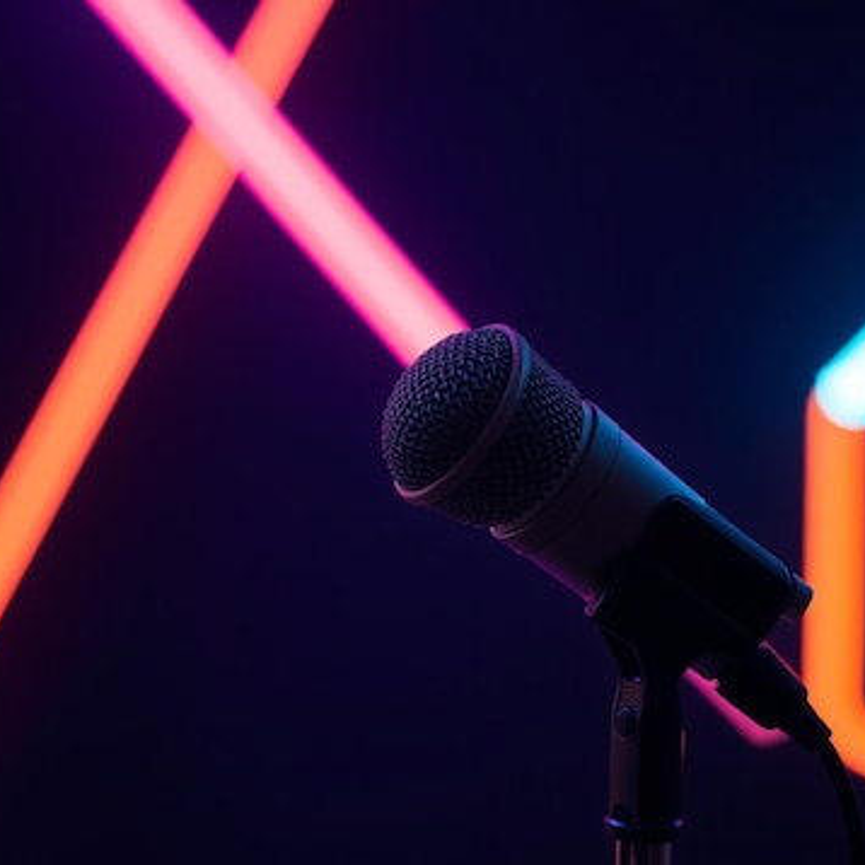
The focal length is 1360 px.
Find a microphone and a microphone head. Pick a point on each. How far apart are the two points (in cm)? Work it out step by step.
Microphone: pixel (595, 518), depth: about 42.1 cm
Microphone head: pixel (482, 428), depth: about 40.4 cm
Offset across the image: about 4.6 cm
Depth offset = 42.1 - 40.4 = 1.7 cm
Total distance = sqrt(offset across the image^2 + depth offset^2) = sqrt(4.6^2 + 1.7^2) = 4.9 cm
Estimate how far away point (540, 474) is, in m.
0.41
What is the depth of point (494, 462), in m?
0.41
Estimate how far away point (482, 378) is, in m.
0.41
